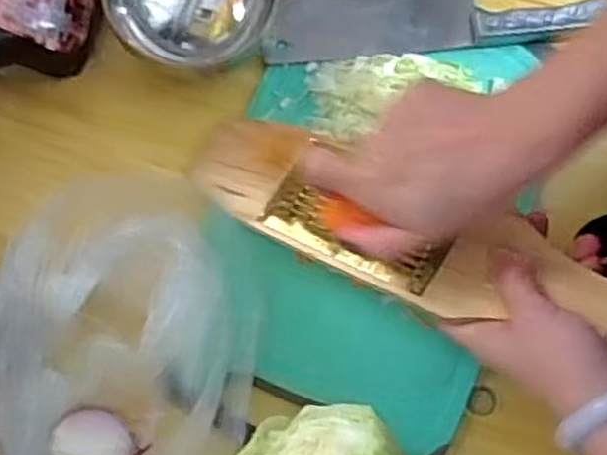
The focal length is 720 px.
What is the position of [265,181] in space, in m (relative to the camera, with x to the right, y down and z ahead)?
(-0.029, -0.034, 0.547)

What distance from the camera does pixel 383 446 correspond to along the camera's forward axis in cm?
45.4

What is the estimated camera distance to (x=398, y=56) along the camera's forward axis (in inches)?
23.58

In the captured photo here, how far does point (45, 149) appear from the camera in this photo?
22.93 inches

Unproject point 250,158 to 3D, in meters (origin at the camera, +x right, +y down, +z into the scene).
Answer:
(-0.041, -0.053, 0.563)

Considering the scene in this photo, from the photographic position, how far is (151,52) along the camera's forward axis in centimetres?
55.7

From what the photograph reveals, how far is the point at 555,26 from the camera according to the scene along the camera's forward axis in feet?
2.007

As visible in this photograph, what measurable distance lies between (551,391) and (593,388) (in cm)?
2.1

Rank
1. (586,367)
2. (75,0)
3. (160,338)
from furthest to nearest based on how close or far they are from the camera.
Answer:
(75,0), (160,338), (586,367)

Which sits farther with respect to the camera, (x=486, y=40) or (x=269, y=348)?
(x=486, y=40)

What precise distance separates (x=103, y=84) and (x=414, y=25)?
0.259 m

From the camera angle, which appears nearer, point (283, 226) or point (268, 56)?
point (283, 226)

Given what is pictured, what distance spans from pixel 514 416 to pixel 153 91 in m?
0.384

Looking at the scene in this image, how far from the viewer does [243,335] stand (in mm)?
530

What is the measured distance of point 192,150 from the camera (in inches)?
23.37

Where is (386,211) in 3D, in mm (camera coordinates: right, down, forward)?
(47, -9, 417)

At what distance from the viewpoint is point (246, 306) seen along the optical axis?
532 mm

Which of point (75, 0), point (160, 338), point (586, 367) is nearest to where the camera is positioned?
point (586, 367)

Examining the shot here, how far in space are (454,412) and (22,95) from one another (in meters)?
0.425

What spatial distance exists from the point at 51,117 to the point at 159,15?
0.121 metres

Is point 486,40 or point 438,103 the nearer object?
point 438,103

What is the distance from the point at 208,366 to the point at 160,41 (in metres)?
0.250

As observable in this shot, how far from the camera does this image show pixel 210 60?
0.571 meters
